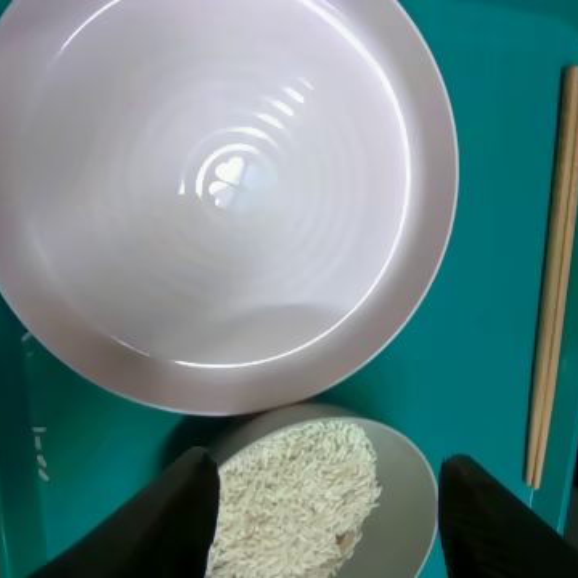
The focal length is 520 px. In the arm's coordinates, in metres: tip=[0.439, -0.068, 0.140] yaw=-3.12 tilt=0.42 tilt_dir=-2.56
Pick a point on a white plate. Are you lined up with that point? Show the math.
White plate: at (209, 142)
Where the gripper would land: (213, 295)
Gap right in the picture ~ 0.000 m
Gap up in the picture ~ 0.063 m
Picture right, in the arm's axes = (cos(yaw), sin(yaw)) = (cos(-3.12), sin(-3.12)) = (-1.000, -0.022)
Picture up, in the arm's axes = (-sin(yaw), cos(yaw)) = (0.022, -1.000)
Move = gap right * picture right + gap up * picture up = 0.000 * (-1.000, -0.022) + 0.063 * (0.022, -1.000) = (0.001, -0.063) m
Goal = tip + move = (0.439, -0.068) + (0.001, -0.063) = (0.440, -0.131) m
Distance to move = sqrt(0.001**2 + (-0.063)**2) = 0.063 m
Lined up (within 0.02 m)? 0.063 >= 0.02, so no
